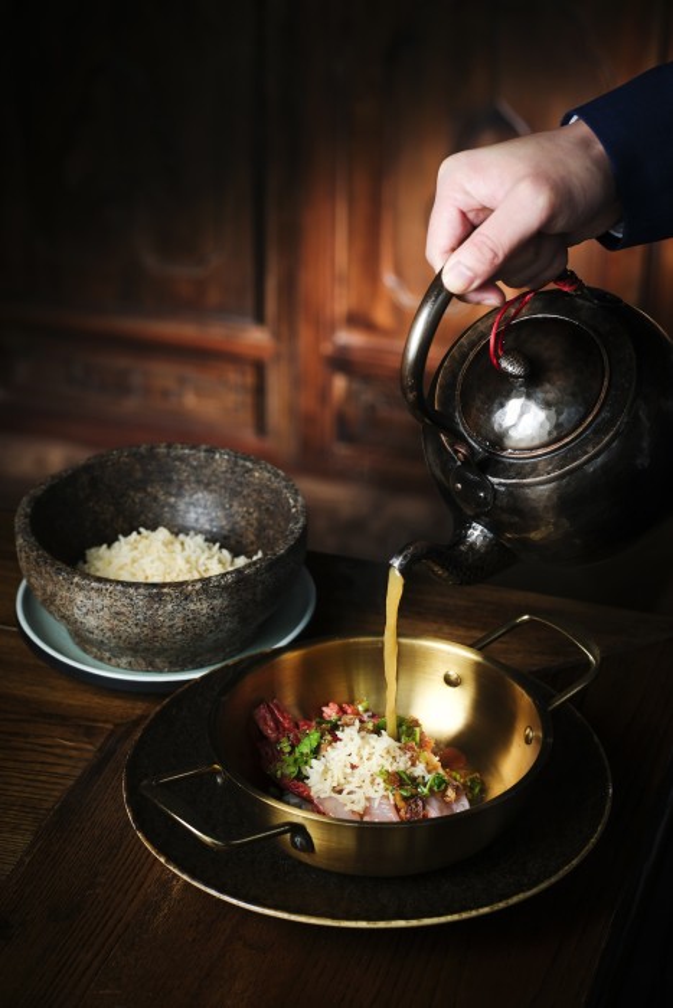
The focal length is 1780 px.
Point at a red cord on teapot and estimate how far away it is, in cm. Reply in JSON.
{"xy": [518, 308], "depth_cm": 87.4}
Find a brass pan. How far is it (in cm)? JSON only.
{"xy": [422, 693], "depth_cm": 89.6}
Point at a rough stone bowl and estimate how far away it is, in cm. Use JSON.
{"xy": [176, 506], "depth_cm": 108.5}
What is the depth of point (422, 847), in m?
0.774
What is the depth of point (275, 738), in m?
0.860
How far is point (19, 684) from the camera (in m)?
0.967
